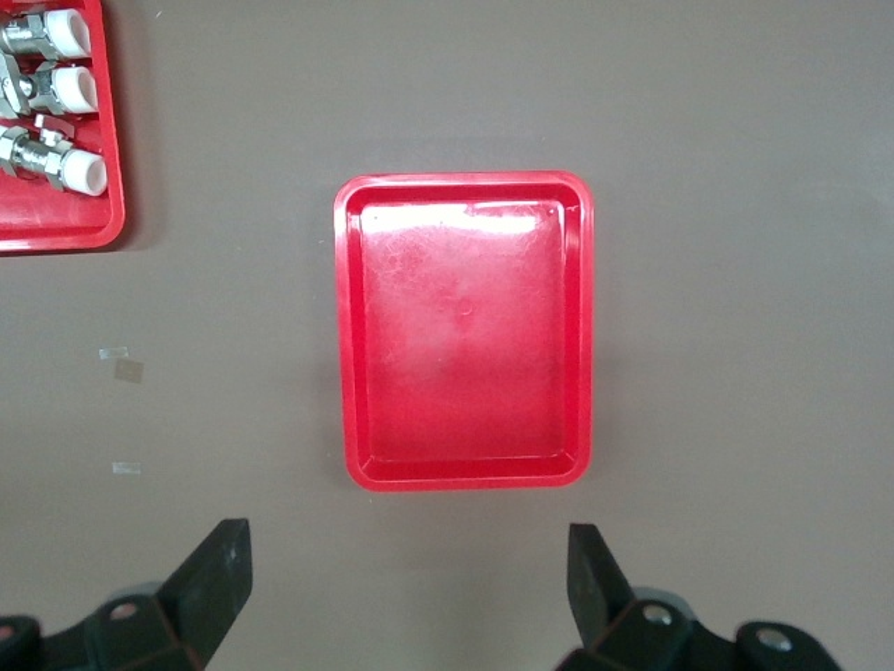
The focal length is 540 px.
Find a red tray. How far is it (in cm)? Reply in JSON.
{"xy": [464, 271], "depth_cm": 58.2}
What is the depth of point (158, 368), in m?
0.593
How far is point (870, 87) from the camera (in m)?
0.562
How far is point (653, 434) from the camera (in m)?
0.608
